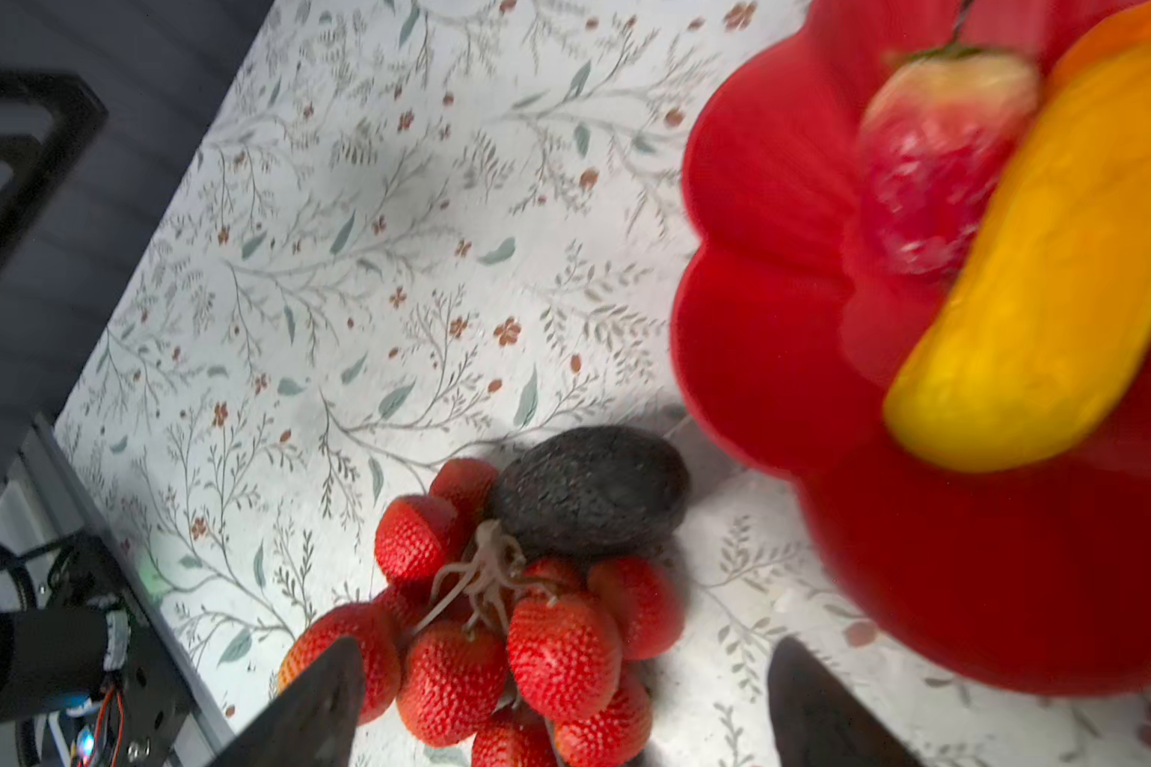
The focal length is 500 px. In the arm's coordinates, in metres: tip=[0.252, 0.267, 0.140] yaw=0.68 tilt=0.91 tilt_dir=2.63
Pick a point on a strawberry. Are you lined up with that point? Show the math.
Strawberry: at (565, 647)
Going straight down, the gripper lands at: (699, 617)
Offset right in the image: about -0.029 m
Offset up in the image: about -0.004 m
Image right, in the arm's axes = (cos(yaw), sin(yaw)) = (cos(0.68), sin(0.68)) = (0.778, 0.629)
Image up, in the arm's axes = (-sin(yaw), cos(yaw)) = (-0.629, 0.778)
Move = offset right * image right + offset up * image up = -0.029 * (0.778, 0.629) + (-0.004) * (-0.629, 0.778) = (-0.020, -0.021) m
Target = tip + move = (0.252, 0.267) + (-0.020, -0.021) = (0.232, 0.246) m
Distance to move = sqrt((-0.020)^2 + (-0.021)^2) = 0.029 m
Lined up (within 0.02 m)? 0.029 >= 0.02, so no
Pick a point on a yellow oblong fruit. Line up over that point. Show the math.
Yellow oblong fruit: at (1018, 370)
Going straight down, the gripper lands at: (699, 617)
Offset right in the image: about 0.105 m
Offset up in the image: about 0.064 m
Image right, in the arm's axes = (cos(yaw), sin(yaw)) = (cos(0.68), sin(0.68)) = (0.778, 0.629)
Image up, in the arm's axes = (-sin(yaw), cos(yaw)) = (-0.629, 0.778)
Move = offset right * image right + offset up * image up = 0.105 * (0.778, 0.629) + 0.064 * (-0.629, 0.778) = (0.041, 0.116) m
Target = tip + move = (0.252, 0.267) + (0.041, 0.116) = (0.293, 0.383) m
Distance to move = sqrt(0.041^2 + 0.116^2) = 0.123 m
Already lined up (within 0.02 m)? 0.123 >= 0.02, so no
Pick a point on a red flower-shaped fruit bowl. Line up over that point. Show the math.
Red flower-shaped fruit bowl: at (1108, 570)
Going straight down, the gripper lands at: (699, 617)
Offset right in the image: about 0.119 m
Offset up in the image: about 0.015 m
Image right, in the arm's axes = (cos(yaw), sin(yaw)) = (cos(0.68), sin(0.68)) = (0.778, 0.629)
Image up, in the arm's axes = (-sin(yaw), cos(yaw)) = (-0.629, 0.778)
Move = offset right * image right + offset up * image up = 0.119 * (0.778, 0.629) + 0.015 * (-0.629, 0.778) = (0.083, 0.087) m
Target = tip + move = (0.252, 0.267) + (0.083, 0.087) = (0.335, 0.354) m
Distance to move = sqrt(0.083^2 + 0.087^2) = 0.120 m
Already lined up (within 0.02 m)? 0.120 >= 0.02, so no
